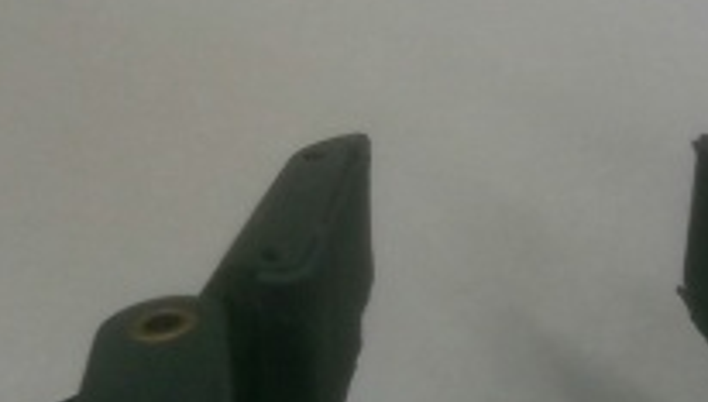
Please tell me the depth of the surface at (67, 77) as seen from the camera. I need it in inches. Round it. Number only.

9

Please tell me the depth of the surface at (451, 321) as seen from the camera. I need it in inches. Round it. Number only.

6

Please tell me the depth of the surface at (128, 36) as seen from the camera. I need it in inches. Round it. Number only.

9

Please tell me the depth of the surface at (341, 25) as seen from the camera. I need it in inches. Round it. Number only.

8

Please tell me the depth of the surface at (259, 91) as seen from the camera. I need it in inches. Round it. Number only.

8

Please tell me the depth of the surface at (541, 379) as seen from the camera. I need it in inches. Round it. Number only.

6

